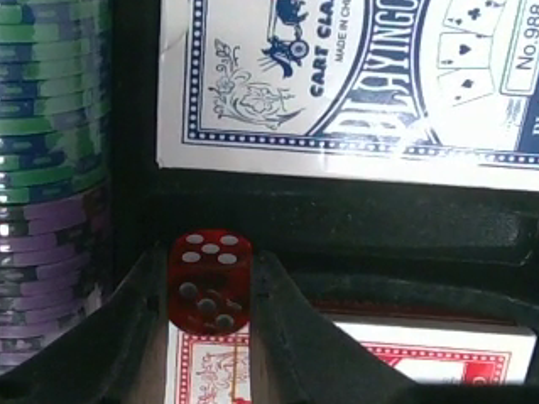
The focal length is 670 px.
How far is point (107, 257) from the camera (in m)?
0.14
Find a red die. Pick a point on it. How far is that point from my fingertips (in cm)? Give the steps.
Where the fingertips would meet: pixel (210, 265), depth ~ 14.9 cm
Red die: pixel (210, 259), depth ~ 14.5 cm
Ahead = object depth - fingertip depth = 14.5 - 14.9 = -0.4 cm
Right of the fingertips ~ 0.0 cm
Down from the fingertips ~ -0.2 cm
Distance = sqrt(ahead**2 + right**2 + down**2) = sqrt((-0.4)**2 + 0.0**2 + (-0.2)**2) = 0.4 cm
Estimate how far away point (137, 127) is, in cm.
14.0
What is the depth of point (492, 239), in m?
0.17
